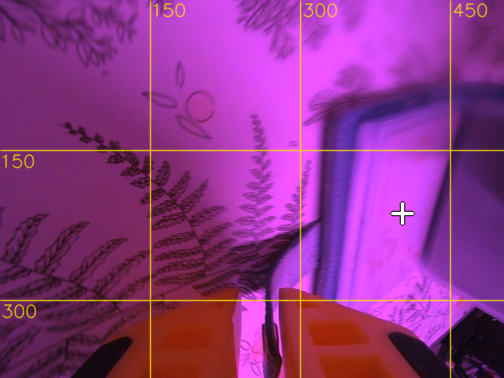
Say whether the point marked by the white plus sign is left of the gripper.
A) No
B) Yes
A
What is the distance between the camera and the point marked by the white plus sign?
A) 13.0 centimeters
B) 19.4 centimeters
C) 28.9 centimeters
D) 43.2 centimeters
A
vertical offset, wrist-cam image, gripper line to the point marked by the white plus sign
0.6 centimeters up
